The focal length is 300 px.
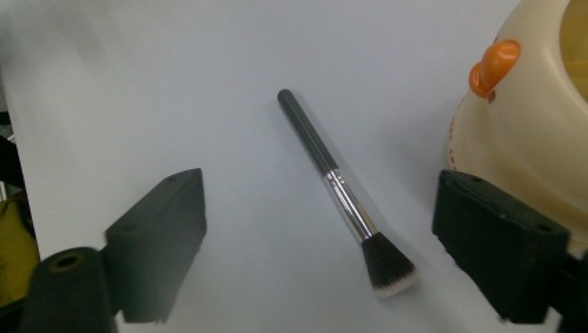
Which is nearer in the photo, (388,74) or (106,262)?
(106,262)

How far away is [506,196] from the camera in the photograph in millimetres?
78

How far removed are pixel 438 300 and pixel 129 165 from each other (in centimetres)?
23.8

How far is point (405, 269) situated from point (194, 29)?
25.5 centimetres

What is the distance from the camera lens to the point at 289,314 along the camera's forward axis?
0.181m

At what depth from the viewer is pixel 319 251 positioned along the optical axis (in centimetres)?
18.7

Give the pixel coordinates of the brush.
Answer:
(344, 201)

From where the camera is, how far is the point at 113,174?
24.4 centimetres

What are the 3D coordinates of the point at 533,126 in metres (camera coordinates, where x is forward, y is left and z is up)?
(0.096, -0.077, 0.012)

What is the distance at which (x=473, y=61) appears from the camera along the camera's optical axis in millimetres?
197

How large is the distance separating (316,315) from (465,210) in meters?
0.126

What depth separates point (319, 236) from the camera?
18.9 centimetres

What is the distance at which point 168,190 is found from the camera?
3.27 inches

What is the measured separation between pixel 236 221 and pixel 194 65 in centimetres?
14.0

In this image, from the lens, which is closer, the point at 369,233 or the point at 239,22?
the point at 369,233

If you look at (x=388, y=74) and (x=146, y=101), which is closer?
(x=388, y=74)

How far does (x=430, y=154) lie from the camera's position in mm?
187

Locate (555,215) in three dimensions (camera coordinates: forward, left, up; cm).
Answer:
(11.4, -10.0, -1.9)
